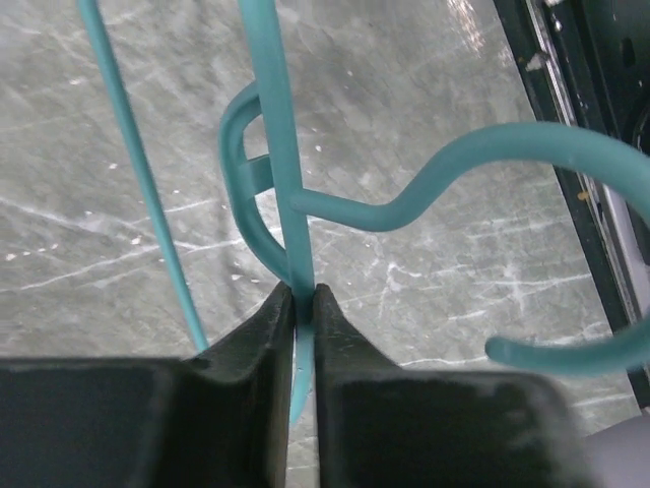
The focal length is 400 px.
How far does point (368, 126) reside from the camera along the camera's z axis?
0.231 metres

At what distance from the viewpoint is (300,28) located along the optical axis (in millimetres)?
207

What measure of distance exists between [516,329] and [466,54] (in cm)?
20.2

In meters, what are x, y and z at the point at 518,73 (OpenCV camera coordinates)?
(0.110, -0.098, 0.222)

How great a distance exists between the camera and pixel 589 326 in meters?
0.305

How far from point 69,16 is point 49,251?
14.1 cm

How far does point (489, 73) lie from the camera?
222 millimetres

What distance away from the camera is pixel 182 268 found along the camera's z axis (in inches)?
10.42

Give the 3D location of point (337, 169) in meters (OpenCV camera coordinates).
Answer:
(0.008, -0.047, 0.241)

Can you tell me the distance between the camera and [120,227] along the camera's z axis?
0.250 m

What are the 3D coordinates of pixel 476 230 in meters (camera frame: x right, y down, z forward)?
(0.102, -0.011, 0.264)

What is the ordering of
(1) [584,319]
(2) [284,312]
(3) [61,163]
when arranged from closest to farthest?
(2) [284,312]
(3) [61,163]
(1) [584,319]

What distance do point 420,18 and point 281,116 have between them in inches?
5.59

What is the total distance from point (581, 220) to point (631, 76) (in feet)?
0.298

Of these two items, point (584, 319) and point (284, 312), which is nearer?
point (284, 312)

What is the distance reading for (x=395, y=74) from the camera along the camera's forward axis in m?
0.219

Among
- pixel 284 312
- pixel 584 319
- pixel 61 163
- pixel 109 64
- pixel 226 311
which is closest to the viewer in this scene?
pixel 284 312

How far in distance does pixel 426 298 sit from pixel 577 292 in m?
0.114

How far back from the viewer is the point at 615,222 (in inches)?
10.54

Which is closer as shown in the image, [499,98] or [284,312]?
[284,312]

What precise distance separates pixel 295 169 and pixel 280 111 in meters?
0.017

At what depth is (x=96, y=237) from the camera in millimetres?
252

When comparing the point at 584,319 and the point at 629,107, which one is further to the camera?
the point at 584,319
